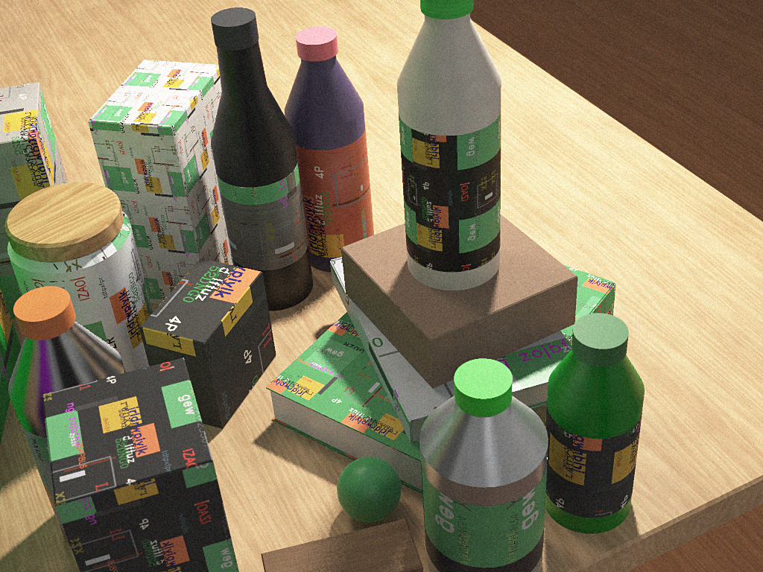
The direct distance between pixel (493, 169) and the box at pixel (165, 167) works out to 0.248 meters.
From the lens, pixel (493, 169) is about 0.653 meters away.
Of the bottle at pixel (329, 149) and pixel (62, 240), the camera is closer to pixel (62, 240).
The z-distance from the camera to the box at pixel (165, 167) is 0.764 meters.
In terms of distance to the camera, between pixel (401, 412) and pixel (473, 366) the larger belongs to pixel (401, 412).
